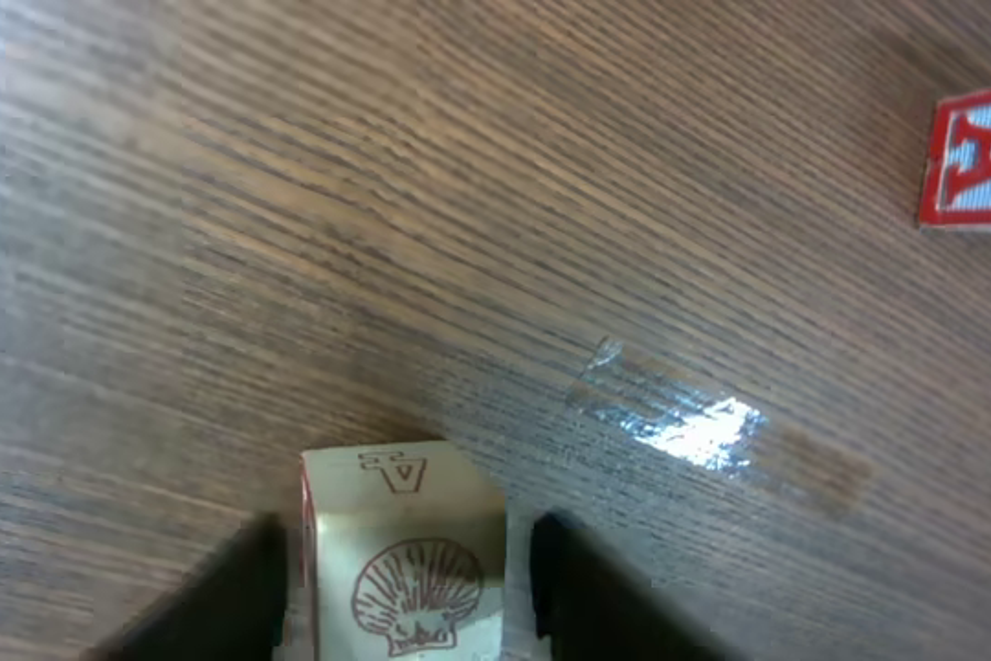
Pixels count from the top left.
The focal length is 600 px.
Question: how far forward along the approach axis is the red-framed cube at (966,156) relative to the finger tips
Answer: Something like 68 mm.

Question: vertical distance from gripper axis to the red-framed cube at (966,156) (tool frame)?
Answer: Approximately 49 mm up.

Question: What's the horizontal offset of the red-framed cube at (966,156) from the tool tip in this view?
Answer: Best guess: 126 mm right.

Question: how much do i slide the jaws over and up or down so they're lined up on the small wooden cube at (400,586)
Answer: Move 2 mm left and 2 mm down.

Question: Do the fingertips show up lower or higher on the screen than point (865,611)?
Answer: In the picture, the fingertips appear higher than point (865,611).

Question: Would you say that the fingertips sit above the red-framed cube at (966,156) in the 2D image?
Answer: No.

